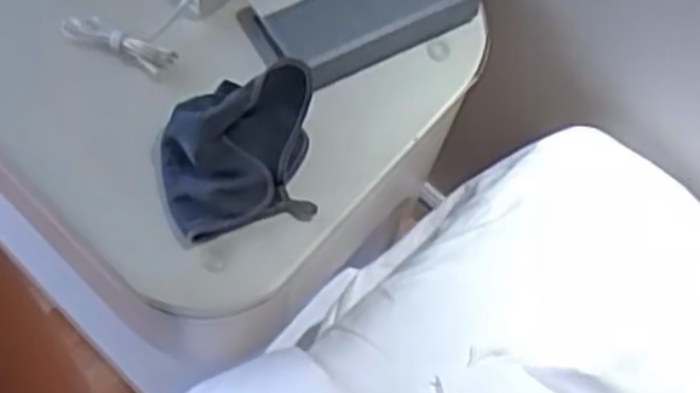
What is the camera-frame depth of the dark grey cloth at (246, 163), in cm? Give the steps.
Edge pixels: (302, 63), (185, 243)
Actual size across the line of sight ≈ 21.2 cm
Size in the image = √((302 - 185)² + (243 - 63)²) = 215 px
Focal length ≈ 870 px
Distance = focal length · actual size / size in the image = 870 · 21.2 / 215 = 85.8 cm
